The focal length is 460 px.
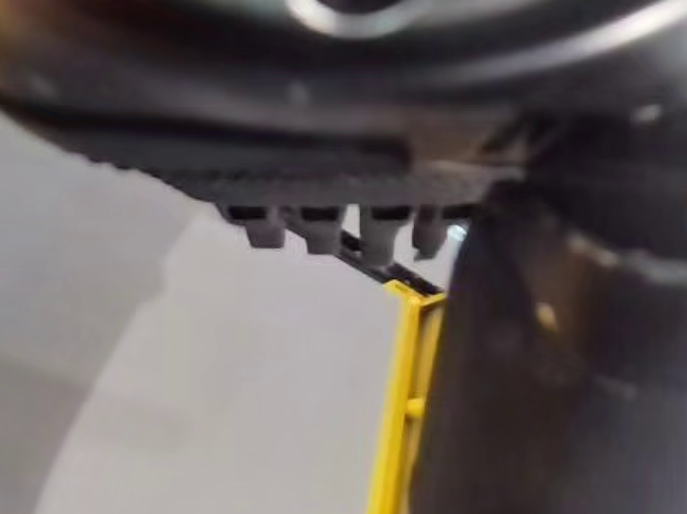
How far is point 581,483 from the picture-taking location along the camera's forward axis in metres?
0.049

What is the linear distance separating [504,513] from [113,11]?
66 mm

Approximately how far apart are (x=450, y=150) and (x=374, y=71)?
0.013 meters

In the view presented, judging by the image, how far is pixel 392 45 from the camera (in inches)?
1.76

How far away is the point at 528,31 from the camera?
0.044 m

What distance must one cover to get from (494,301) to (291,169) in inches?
1.21

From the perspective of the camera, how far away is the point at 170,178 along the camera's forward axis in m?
0.066

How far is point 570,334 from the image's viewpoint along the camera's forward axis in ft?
0.160

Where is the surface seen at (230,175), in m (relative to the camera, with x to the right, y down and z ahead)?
(-0.015, -0.011, 0.063)

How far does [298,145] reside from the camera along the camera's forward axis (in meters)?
0.055

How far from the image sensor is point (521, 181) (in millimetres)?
55

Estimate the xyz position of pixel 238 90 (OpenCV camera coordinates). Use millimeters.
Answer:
(-11, -17, 49)

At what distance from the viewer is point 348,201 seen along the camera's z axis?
7.2 cm

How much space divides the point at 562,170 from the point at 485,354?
2.3cm

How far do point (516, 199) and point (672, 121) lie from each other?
0.018 meters

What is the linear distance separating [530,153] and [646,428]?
3.3cm

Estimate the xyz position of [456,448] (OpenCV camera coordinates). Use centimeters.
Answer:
(1.5, 2.5, 5.8)

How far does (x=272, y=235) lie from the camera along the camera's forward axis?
11.4 centimetres
